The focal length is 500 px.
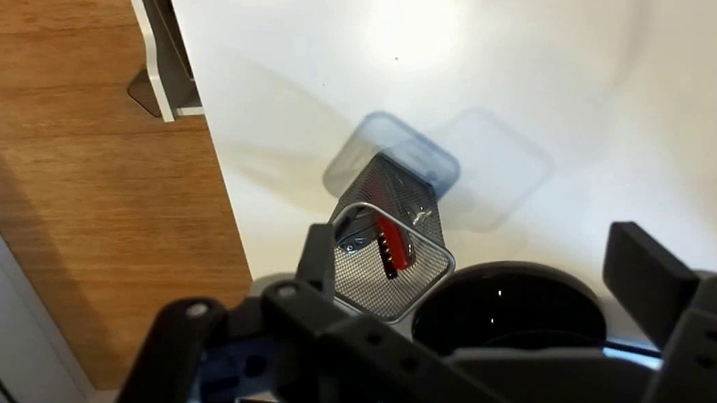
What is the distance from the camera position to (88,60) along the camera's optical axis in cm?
128.9

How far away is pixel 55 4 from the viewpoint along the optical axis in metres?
1.219

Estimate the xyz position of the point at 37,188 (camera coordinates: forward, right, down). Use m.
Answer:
(1.540, -0.958, -0.040)

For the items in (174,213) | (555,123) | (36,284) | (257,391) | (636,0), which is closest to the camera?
(257,391)

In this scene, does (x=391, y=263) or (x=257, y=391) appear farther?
(x=391, y=263)

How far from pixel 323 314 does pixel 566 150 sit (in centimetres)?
38.5

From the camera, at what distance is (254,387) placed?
0.118m

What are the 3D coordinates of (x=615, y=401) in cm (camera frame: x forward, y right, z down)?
(8.4, 4.3, 3.4)

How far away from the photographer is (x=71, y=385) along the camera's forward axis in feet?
6.247

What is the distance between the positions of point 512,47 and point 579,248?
0.215 meters

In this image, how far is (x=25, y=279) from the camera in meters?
1.731

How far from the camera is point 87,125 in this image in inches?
54.98

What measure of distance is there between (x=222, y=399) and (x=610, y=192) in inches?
16.92

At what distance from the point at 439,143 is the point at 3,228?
1.702m

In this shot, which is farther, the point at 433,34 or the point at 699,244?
the point at 699,244

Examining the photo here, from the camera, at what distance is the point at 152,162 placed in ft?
4.735

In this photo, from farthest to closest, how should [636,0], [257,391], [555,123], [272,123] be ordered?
[272,123] → [555,123] → [636,0] → [257,391]

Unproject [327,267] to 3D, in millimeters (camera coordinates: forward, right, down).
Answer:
(133, -8, 17)

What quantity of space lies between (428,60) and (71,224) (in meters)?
1.539

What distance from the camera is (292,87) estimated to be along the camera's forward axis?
43.9cm

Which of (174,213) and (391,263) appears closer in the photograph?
(391,263)

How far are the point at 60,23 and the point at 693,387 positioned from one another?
1.477 m

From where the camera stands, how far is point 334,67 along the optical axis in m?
0.423
